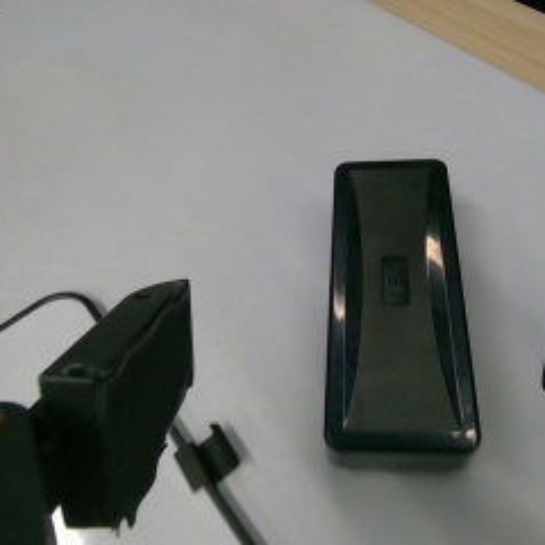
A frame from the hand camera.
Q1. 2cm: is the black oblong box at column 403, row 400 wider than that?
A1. yep

